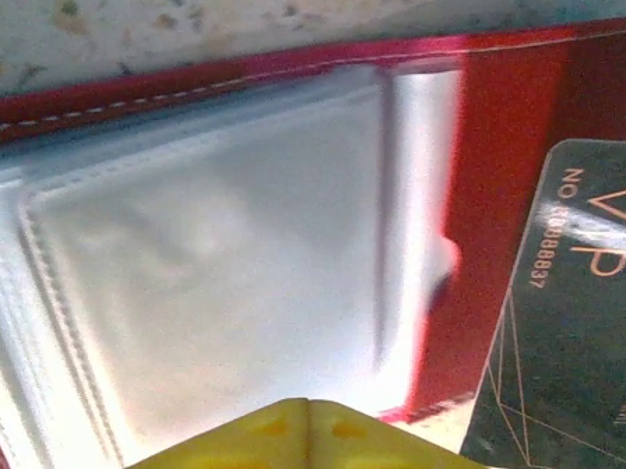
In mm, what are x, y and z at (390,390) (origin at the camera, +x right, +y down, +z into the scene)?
(20, 40, 140)

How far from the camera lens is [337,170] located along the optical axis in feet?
0.289

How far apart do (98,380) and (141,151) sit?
0.036 metres

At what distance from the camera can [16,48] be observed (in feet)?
0.215

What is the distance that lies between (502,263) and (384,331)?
3.4 cm

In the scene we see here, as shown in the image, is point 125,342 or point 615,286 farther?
point 615,286

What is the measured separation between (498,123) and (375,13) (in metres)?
0.035

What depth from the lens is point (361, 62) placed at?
92 millimetres

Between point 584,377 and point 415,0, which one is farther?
point 584,377

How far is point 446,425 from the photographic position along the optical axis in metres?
0.185

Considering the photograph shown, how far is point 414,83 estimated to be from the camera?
0.098 metres

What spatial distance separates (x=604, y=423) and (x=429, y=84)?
8.9cm

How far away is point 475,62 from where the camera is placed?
0.329 ft

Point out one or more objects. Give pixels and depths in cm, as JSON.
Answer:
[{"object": "dark credit card", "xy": [622, 316], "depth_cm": 11.0}]

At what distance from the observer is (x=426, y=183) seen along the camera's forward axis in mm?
110

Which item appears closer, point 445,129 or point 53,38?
point 53,38

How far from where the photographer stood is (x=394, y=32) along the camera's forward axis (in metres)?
0.098

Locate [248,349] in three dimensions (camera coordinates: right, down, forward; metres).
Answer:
(-0.011, 0.020, 0.094)
